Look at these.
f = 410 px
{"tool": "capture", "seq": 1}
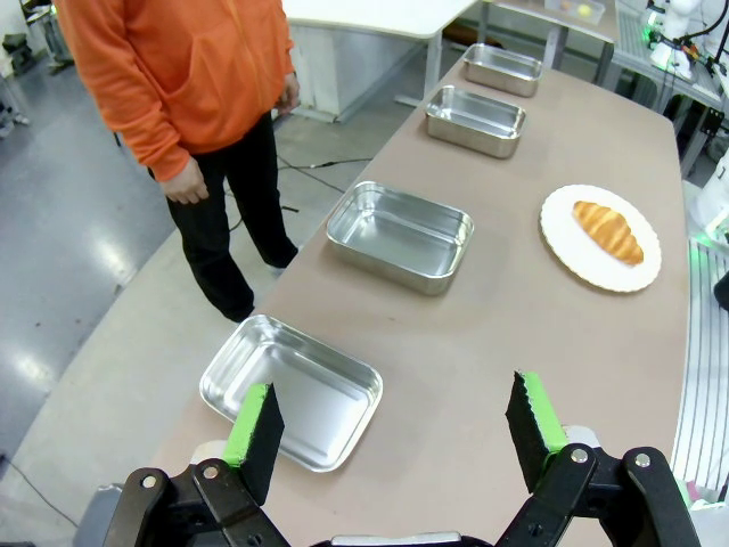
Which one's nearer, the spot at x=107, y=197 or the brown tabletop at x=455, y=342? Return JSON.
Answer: {"result": "brown tabletop at x=455, y=342"}
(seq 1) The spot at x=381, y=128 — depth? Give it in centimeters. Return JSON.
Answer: {"result_cm": 225.8}
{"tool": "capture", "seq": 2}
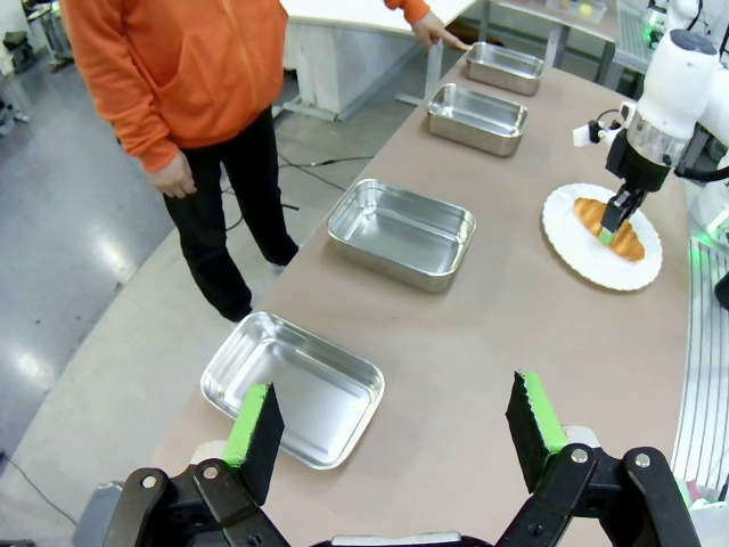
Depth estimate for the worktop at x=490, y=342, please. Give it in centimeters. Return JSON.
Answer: {"result_cm": 50.6}
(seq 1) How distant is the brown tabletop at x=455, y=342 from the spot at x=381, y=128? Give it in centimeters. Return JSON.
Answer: {"result_cm": 198.5}
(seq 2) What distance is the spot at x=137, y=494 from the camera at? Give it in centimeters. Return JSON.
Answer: {"result_cm": 8.0}
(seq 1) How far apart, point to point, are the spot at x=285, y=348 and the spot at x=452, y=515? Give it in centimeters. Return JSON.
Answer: {"result_cm": 27.5}
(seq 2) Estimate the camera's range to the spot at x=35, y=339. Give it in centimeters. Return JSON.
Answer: {"result_cm": 153.1}
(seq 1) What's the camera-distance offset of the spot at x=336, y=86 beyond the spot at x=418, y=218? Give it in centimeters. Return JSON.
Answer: {"result_cm": 154.5}
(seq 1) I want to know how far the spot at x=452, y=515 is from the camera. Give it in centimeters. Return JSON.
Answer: {"result_cm": 39.1}
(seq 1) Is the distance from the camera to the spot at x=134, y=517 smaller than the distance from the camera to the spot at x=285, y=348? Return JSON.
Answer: {"result": true}
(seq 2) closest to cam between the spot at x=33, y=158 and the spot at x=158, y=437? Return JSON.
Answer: {"result": "spot at x=158, y=437"}
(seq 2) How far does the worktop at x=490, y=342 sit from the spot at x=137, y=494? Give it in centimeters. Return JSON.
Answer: {"result_cm": 47.9}
